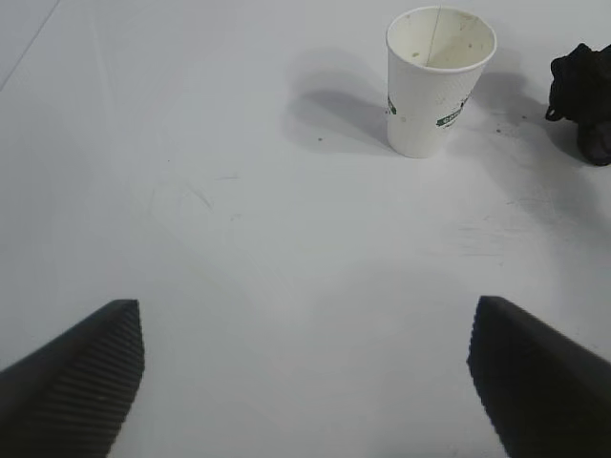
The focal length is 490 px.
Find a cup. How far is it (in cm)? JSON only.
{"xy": [434, 80], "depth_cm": 40.0}
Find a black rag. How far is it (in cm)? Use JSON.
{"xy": [584, 91], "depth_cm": 46.3}
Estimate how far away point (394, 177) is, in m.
0.481
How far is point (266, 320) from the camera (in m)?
0.397
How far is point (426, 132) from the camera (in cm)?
46.2
